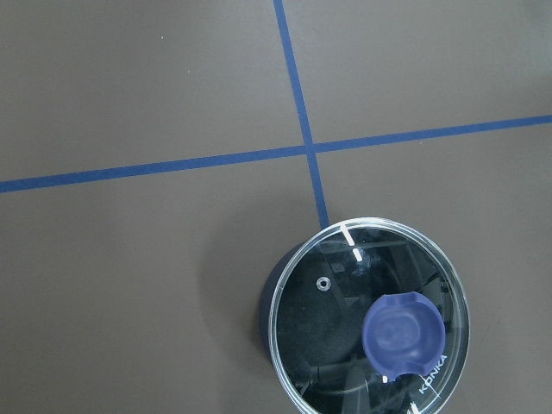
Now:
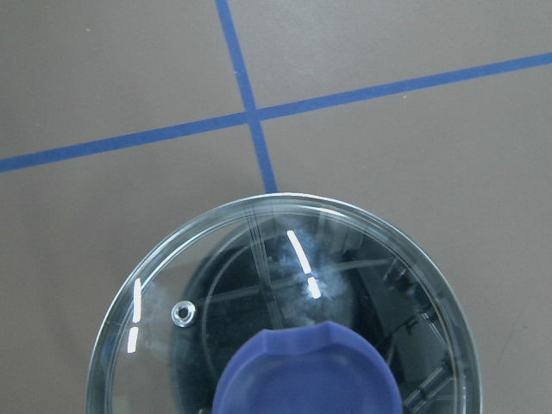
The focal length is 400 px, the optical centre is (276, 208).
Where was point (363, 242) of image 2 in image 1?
[410, 246]
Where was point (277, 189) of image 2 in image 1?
[326, 207]
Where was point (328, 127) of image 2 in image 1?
[364, 161]
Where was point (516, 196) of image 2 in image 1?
[497, 223]
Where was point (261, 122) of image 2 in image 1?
[316, 154]
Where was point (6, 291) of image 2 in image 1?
[115, 273]
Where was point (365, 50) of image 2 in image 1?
[393, 105]
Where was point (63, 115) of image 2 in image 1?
[166, 136]
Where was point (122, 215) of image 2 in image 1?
[208, 218]
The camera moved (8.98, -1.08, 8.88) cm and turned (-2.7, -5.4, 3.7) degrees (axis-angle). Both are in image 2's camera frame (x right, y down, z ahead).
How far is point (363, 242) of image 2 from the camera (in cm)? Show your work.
Match in image 1: (410, 246)
Lens distortion: small
With the camera's turn undone = (410, 246) rotated by (2.7, 5.4, -3.7) degrees = (455, 218)
Parallax in x = 455 - 363 = 92 px
Pixels from centre = 455 - 276 = 179 px
Depth = (focal length * move right - pixels from centre * move ahead) / parallax = (400 * 8.98 - 179 * 8.88) / 92 = (3592 - 1589.52) / 92 = 2002.48 / 92 = 21.8 cm
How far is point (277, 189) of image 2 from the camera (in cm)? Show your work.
Match in image 1: (326, 207)
Lens distortion: small
With the camera's turn undone = (326, 207) rotated by (2.7, 5.4, -3.7) degrees = (364, 183)
Parallax in x = 364 - 277 = 87 px
Pixels from centre = 364 - 276 = 88 px
Depth = (focal length * move right - pixels from centre * move ahead) / parallax = (400 * 8.98 - 88 * 8.88) / 87 = (3592 - 781.44) / 87 = 2810.56 / 87 = 32.3 cm
